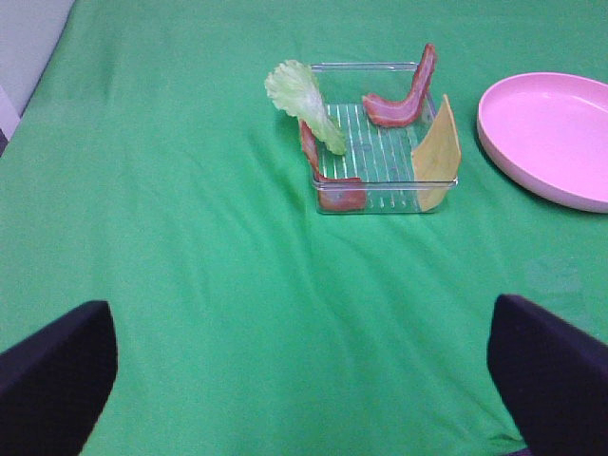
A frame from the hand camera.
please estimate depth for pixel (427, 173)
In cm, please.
About 47.6 centimeters
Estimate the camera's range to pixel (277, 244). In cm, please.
About 43.5 centimeters
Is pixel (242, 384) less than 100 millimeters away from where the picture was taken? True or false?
False
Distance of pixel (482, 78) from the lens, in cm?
About 60.6 centimeters
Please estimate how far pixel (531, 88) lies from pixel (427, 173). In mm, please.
About 208 millimeters
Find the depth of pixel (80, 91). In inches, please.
About 22.6 inches
